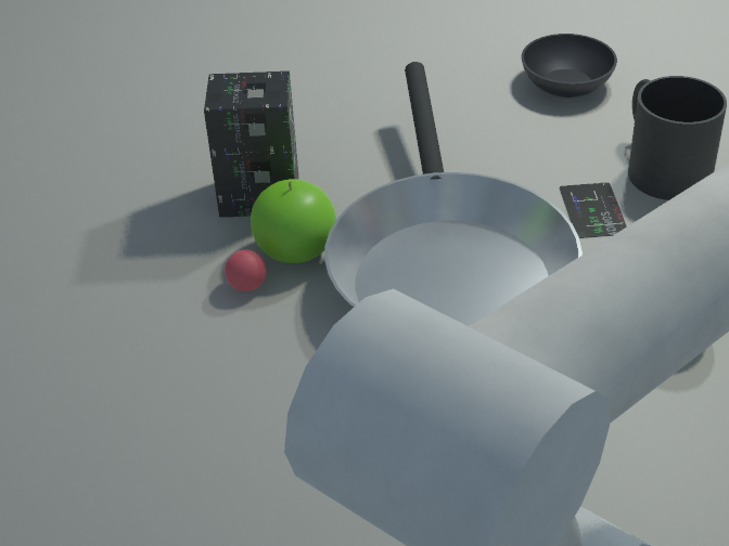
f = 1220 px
Estimate, in the real 3D scene, the distance from the mug at (675, 144) to the pan at (447, 233).
=> 24 cm
What depth would a depth sensor at the camera report for the mug at (675, 144)?
=> 121 cm
Which sits closer to the camera, the pan at (447, 233) or the spot at (465, 427), in this frame?
=> the spot at (465, 427)
How far would I have to move to get from the spot at (465, 427) to the ball at (245, 270) in a straight line?
=> 64 cm
quick q: the card at (592, 209) under 180 cm from the cam? (Y/N)
=> Y
Depth estimate for the ball at (245, 270), please.
=> 115 cm
Camera distance of the spot at (564, 17)?
=> 154 cm
Estimate how far from the lens the spot at (648, 190) is.
=> 126 cm
